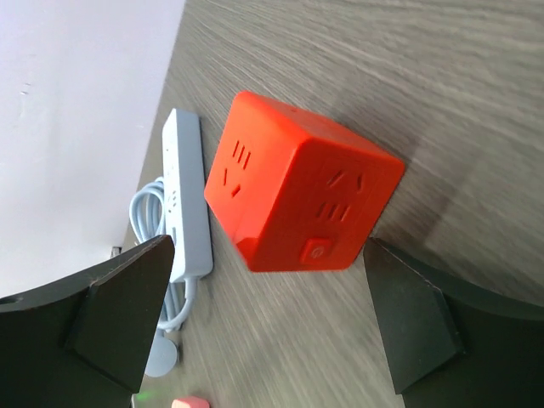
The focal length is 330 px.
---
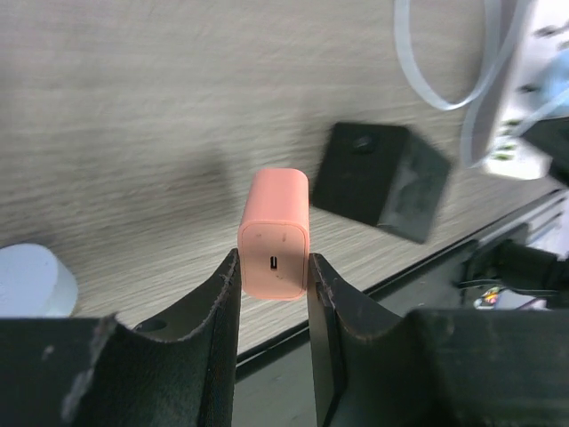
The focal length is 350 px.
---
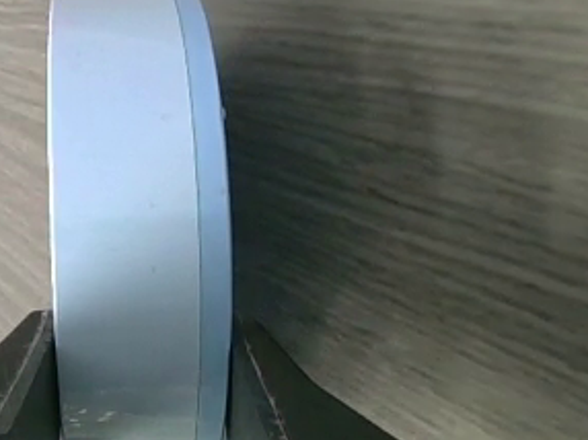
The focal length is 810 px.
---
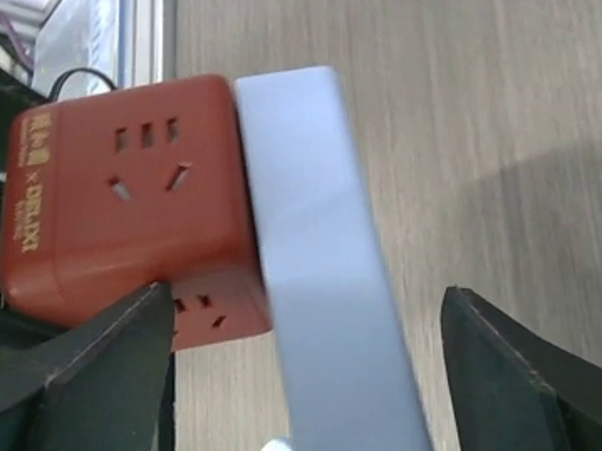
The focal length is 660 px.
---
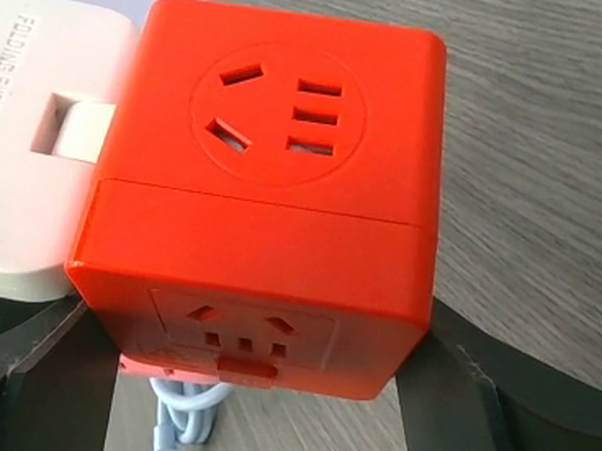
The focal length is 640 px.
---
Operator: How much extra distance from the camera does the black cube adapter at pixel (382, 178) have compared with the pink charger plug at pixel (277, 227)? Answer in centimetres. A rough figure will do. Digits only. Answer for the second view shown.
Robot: 6
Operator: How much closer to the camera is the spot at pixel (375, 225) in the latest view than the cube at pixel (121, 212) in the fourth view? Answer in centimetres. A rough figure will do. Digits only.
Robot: 5
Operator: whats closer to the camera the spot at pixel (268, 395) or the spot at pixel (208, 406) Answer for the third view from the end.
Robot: spot at pixel (268, 395)
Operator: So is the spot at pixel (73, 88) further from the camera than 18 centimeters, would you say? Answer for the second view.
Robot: No.
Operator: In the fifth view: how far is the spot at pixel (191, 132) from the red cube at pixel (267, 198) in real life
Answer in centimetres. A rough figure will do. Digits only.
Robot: 2
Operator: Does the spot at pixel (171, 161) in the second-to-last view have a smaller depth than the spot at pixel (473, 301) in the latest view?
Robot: Yes.
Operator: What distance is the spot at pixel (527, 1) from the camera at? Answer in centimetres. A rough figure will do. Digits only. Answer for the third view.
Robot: 13
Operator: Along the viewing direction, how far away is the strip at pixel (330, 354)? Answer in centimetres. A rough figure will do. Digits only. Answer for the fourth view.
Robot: 14
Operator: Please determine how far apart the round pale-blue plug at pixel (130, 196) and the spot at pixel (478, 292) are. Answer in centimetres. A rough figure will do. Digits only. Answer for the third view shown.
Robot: 6
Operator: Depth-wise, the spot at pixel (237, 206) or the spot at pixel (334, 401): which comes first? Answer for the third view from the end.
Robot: spot at pixel (334, 401)
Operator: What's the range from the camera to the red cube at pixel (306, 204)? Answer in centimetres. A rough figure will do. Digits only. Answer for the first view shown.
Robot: 12
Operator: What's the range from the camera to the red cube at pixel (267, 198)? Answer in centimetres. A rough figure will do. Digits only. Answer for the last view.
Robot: 10
